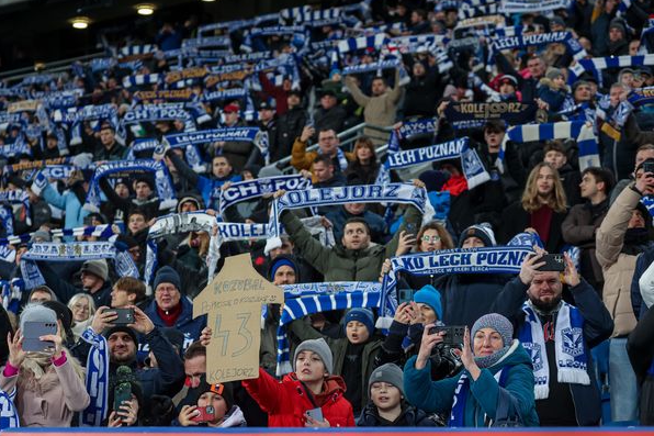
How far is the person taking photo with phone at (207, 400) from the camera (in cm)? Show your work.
Edges: (172, 422), (247, 425)
Actual span across the view ≈ 36.6 cm
Span in pixels = √((247 − 172)² + (425 − 422)²) = 75 px
Focal length ≈ 2710 px
Depth = focal length × actual span ÷ span in pixels = 2710 × 36.6 ÷ 75 = 1322.5 cm
